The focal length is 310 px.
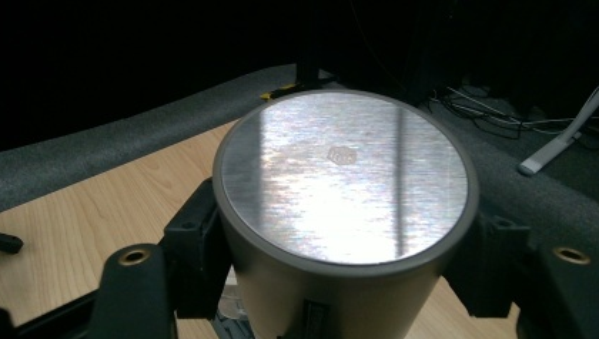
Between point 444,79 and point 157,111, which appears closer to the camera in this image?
point 157,111

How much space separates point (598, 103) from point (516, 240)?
1.82 m

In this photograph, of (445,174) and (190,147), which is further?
(190,147)

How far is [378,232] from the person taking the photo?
0.06 meters

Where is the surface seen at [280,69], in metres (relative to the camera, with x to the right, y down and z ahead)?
(-0.109, -0.570, 1.755)

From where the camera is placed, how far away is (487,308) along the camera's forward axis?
7.2 centimetres

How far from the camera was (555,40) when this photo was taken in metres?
1.48

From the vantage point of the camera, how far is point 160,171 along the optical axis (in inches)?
18.76

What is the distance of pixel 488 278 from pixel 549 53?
197.2 centimetres

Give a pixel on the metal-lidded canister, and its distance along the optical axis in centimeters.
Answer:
[345,212], 6.2 centimeters

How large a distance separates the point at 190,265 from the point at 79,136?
5.187 ft

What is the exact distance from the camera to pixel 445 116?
5.572 feet

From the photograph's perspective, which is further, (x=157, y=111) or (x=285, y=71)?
(x=285, y=71)

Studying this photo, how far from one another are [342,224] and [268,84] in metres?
1.65

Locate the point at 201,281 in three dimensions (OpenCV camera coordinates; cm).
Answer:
(-2.3, 2.6, 7.1)

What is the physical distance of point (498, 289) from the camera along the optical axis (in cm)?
7.0

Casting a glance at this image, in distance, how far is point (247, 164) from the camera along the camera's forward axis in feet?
0.23

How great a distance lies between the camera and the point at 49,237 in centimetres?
38.7
